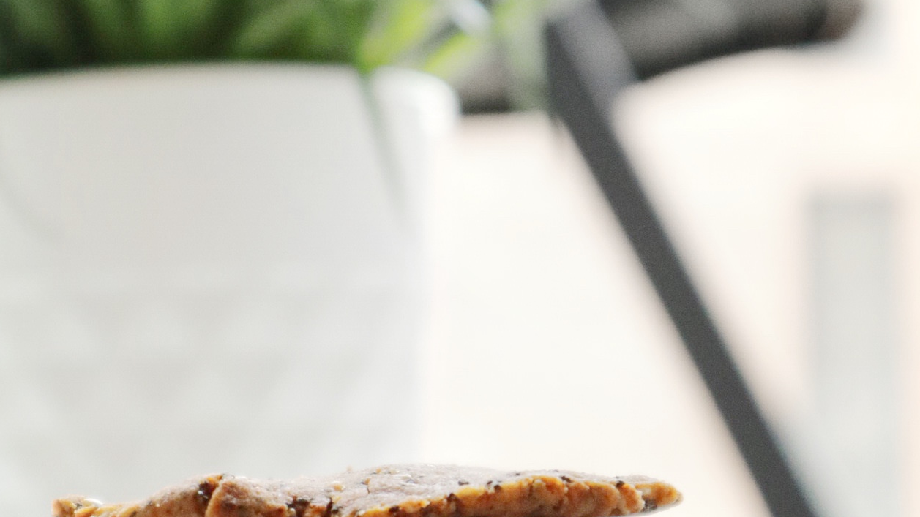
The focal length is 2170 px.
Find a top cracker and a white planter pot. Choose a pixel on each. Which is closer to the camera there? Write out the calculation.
Top cracker: pixel (359, 504), depth ≈ 25.2 cm
White planter pot: pixel (151, 311), depth ≈ 41.5 cm
Compare the depths: 25.2 < 41.5
Answer: top cracker
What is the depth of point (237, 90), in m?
0.41
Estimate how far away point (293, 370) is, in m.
0.42
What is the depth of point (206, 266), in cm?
41.4
